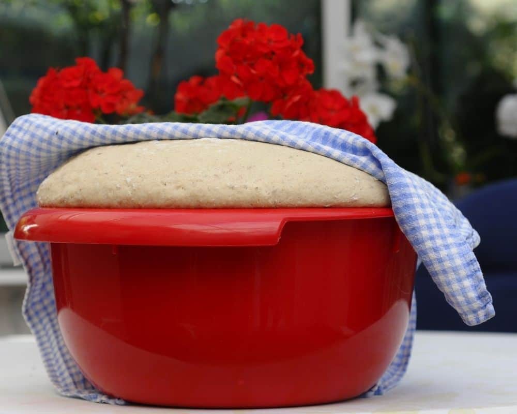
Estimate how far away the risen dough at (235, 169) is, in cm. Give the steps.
Endpoints: (39, 185), (386, 187)
Real size ~ 23.6 cm
Size in pixels = sqrt((386 - 39)**2 + (187 - 185)**2) = 347 px
Focal length ~ 1350 px
Distance from the camera = focal length * real size / size in pixels = 1350 * 23.6 / 347 = 91.8 cm
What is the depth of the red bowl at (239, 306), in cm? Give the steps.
Endpoints: (15, 236), (406, 236)
Real size ~ 27.1 cm
Size in pixels = 406 - 15 = 391 px
Distance from the camera = focal length * real size / size in pixels = 1350 * 27.1 / 391 = 93.6 cm
